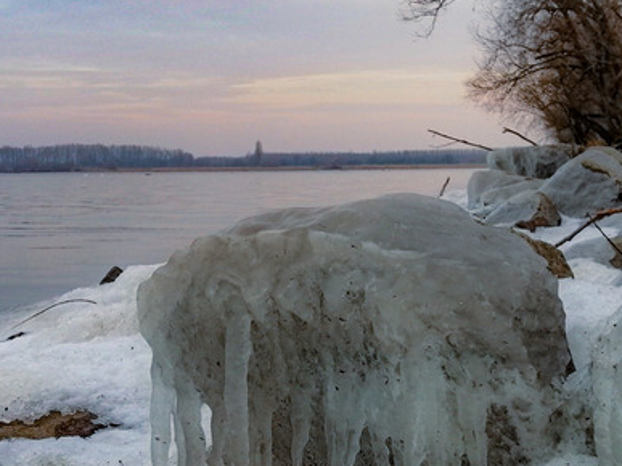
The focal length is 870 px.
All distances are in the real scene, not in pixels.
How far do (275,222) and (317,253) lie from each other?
0.31m

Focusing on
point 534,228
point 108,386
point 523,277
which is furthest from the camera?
point 534,228

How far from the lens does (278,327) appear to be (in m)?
2.93

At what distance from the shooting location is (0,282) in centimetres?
1116

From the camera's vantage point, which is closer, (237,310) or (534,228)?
(237,310)

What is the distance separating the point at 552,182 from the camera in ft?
39.2

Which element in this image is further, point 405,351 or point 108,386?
point 108,386

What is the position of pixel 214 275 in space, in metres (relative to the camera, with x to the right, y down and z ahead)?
(-0.33, 0.15, 2.96)

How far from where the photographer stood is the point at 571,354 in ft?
9.63

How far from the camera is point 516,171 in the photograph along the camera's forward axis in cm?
1770

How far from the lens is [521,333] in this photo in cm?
276

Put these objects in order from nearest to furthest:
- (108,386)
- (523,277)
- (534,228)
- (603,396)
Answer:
(603,396) → (523,277) → (108,386) → (534,228)

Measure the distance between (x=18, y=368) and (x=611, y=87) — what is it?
15.7 meters

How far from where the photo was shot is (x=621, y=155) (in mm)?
12712

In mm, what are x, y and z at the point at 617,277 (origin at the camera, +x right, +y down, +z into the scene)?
(1963, 289, 5556)

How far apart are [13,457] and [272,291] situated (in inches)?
67.4

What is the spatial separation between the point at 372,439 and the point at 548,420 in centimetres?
59

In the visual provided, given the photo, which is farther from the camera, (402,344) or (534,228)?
(534,228)

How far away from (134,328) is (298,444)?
381 cm

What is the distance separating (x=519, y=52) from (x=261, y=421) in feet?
61.1

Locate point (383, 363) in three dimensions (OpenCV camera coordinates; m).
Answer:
(0.23, 0.43, 2.81)

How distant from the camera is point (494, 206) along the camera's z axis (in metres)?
12.2

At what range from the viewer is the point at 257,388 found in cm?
299
